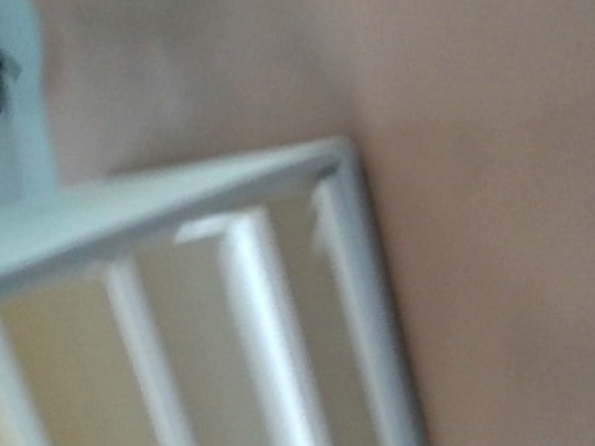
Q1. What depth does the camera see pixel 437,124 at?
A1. 38.9 cm

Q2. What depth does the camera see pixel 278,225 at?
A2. 40.7 cm

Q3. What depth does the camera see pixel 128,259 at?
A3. 35.6 cm

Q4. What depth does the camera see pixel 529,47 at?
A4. 33.6 cm

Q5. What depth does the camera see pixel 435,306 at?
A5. 43.1 cm

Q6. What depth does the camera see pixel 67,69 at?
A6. 70.0 cm

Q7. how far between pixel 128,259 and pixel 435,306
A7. 17.7 cm

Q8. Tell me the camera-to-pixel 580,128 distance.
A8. 32.9 cm

